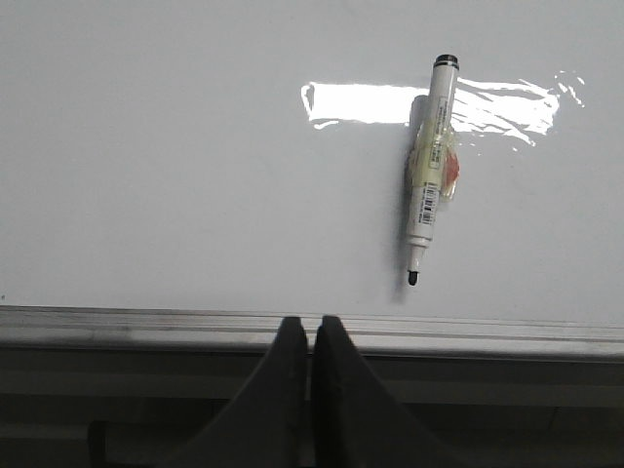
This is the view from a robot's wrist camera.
Q1. How far past the fingertips, in the pointing direction, is the marker at (431, 185)? Reply in plain English.
A1. That'd be 163 millimetres.

Q2. Does the end effector have to travel left to line up with the marker at (431, 185)? Write 1 for yes and 0 for no.
A2. 0

